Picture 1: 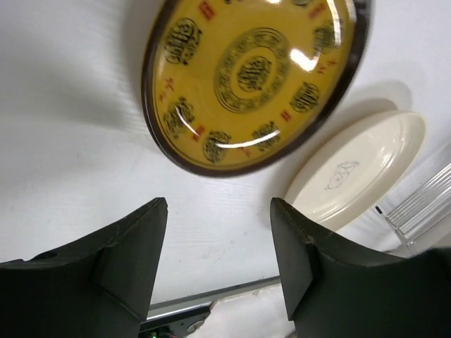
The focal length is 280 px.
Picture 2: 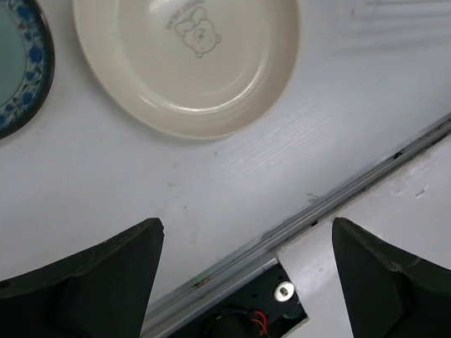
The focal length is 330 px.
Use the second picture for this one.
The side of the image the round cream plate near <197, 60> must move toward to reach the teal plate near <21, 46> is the left.
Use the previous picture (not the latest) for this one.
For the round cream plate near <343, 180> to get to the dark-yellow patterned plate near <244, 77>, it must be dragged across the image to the left.
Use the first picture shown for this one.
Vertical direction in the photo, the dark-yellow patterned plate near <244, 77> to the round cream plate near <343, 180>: down.
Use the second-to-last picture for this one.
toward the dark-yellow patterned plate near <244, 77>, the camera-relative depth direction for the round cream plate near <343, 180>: closer
